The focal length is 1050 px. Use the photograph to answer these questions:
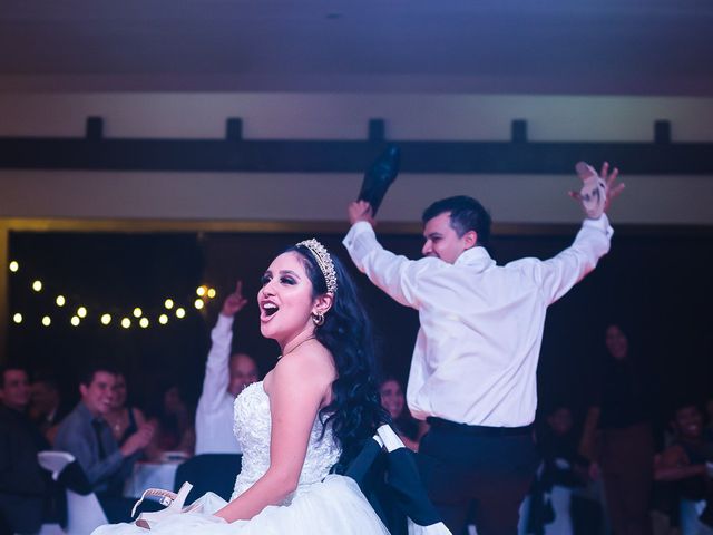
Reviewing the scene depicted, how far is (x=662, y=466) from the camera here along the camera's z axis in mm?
6180

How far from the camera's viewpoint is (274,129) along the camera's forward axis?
7004 mm

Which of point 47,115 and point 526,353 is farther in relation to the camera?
point 47,115

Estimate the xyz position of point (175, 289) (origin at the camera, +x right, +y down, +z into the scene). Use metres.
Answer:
(-1.41, 0.17, 8.23)

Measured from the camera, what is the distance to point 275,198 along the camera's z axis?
690cm

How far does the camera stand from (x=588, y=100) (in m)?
6.98

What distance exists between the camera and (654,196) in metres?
6.87

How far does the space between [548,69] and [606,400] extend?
196cm

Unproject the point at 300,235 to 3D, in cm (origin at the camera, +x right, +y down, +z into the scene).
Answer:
(-41, -23, 765)

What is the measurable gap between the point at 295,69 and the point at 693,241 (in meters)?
3.54

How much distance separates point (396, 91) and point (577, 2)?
6.14ft

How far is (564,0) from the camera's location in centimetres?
480

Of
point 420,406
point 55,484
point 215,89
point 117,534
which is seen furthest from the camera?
point 215,89

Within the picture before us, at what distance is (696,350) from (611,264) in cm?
91

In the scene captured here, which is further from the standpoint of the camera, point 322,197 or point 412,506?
point 322,197

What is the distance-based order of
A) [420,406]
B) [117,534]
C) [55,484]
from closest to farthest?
1. [117,534]
2. [420,406]
3. [55,484]

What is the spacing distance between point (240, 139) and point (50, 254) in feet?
7.24

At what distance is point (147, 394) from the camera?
27.1 feet

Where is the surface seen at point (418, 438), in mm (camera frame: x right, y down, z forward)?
(350, 968, 5965)

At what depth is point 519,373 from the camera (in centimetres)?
363

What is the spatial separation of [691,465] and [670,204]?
1.75 m

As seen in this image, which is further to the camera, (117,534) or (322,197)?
(322,197)

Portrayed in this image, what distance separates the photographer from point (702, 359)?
7938mm
